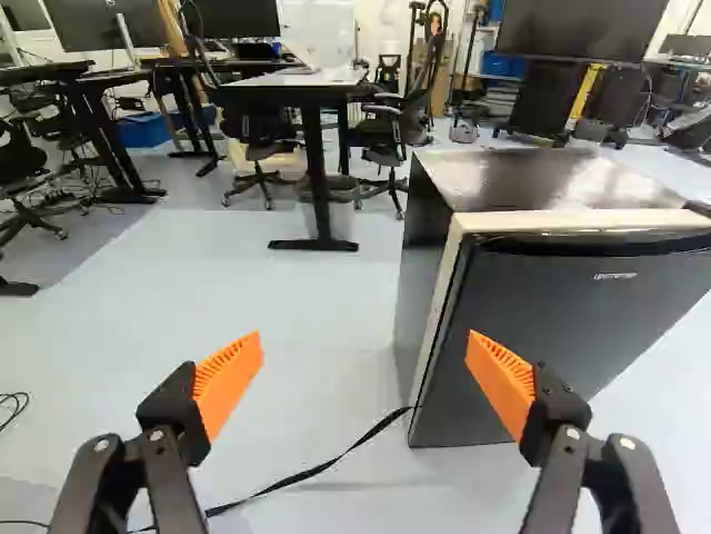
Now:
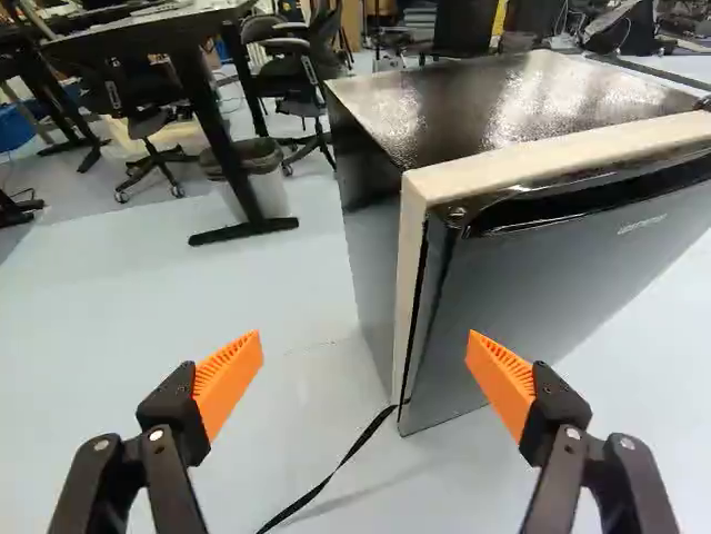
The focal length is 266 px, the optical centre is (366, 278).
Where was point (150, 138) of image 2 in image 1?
[260, 161]
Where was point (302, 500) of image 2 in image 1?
[312, 472]
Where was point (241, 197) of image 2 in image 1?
[319, 219]
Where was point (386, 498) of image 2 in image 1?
[383, 495]
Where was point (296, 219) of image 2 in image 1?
[356, 245]
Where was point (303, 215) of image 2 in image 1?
[363, 242]
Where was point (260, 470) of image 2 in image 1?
[283, 437]
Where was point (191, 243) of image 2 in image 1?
[270, 247]
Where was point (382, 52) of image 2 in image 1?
[460, 121]
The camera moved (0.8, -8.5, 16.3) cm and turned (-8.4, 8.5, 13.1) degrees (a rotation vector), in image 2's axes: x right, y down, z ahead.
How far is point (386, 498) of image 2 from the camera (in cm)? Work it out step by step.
Match in image 1: (383, 495)
Lens distortion: small
Corrected for the turn = (383, 495) rotated by (8.4, -8.5, -13.1) degrees = (384, 431)
Shift in y = 431 - 498 = -67 px
Pixels from centre = 431 - 278 = 153 px
Depth = (focal length · move down - pixels from centre · move ahead) / shift = (266 · (-8.5) - 153 · 16.3) / (-67) = (-2261 - 2493.9) / (-67) = -4754.9 / (-67) = 71.0 cm
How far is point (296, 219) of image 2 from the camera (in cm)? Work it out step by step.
Match in image 1: (356, 245)
Lens distortion: small
Corrected for the turn = (356, 245) rotated by (8.4, -8.5, -13.1) degrees = (303, 212)
Shift in x = 303 - 296 = 7 px, too small to triangulate
Depth ≈ 142.3 cm
